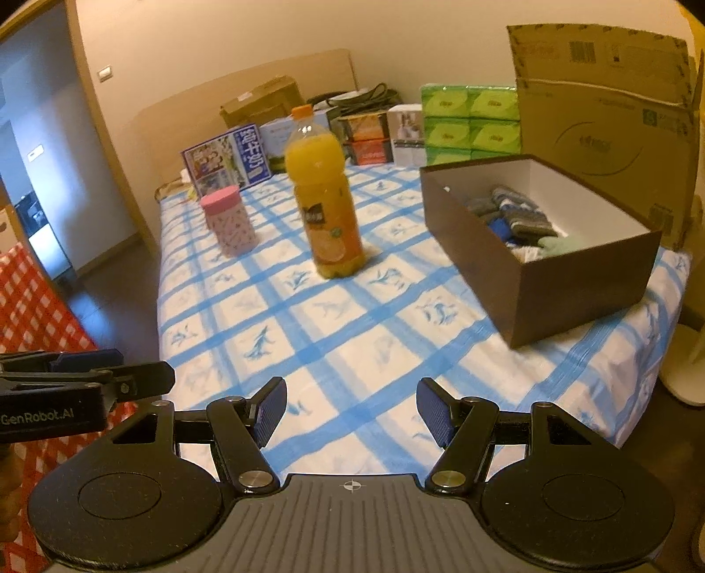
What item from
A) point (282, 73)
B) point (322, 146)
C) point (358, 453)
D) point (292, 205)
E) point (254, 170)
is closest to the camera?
point (358, 453)

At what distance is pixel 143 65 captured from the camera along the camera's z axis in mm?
1222

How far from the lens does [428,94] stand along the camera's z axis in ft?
2.334

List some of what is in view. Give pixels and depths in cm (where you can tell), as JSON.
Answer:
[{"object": "pink lidded cup", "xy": [229, 220], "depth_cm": 64.0}, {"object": "blue-checked tablecloth", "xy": [335, 334], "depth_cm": 43.7}, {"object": "orange juice bottle", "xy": [326, 197], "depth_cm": 46.4}, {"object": "brown box", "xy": [563, 282], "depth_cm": 29.6}, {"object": "red checked cloth", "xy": [30, 299]}]

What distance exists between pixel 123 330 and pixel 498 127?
2080 millimetres

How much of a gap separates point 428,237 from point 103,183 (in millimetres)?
2949

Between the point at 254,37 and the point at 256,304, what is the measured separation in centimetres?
189.4

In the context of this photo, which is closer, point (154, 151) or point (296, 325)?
point (296, 325)

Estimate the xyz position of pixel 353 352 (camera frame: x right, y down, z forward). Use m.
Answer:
(0.003, 0.060, 0.406)

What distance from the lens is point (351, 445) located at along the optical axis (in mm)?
306

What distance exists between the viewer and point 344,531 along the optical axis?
0.144 feet

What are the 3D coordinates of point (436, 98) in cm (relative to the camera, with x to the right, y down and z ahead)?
(22.0, -52.5, 70.6)

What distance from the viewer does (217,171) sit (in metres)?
1.032

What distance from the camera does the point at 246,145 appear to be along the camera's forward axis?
3.431 ft

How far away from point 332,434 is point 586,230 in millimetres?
508

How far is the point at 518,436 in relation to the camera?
0.258 ft

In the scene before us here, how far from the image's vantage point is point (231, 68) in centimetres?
148.9

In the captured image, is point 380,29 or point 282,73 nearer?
point 380,29
